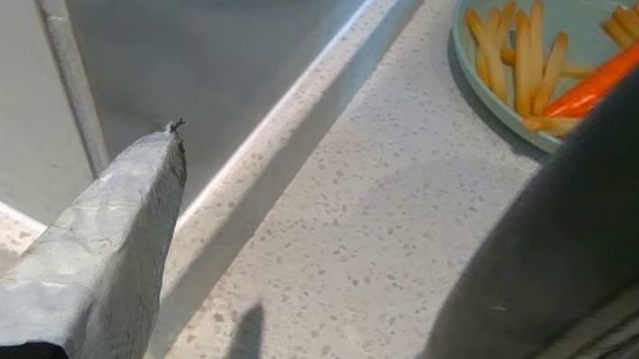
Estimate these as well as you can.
- nearest pick (the spot at pixel <11, 285>, the spot at pixel <633, 18>): the spot at pixel <11, 285>
- the spot at pixel <474, 29> depth estimate: 39 cm
- the spot at pixel <327, 242> z-depth: 30 cm
- the spot at pixel <499, 174> camera depth: 34 cm
- Euclidean the spot at pixel <331, 103>–the spot at pixel <286, 163>: 5 cm
- Euclidean distance the spot at pixel <11, 285> to the spot at pixel <499, 174>: 29 cm
- depth at the spot at pixel <331, 103>: 33 cm
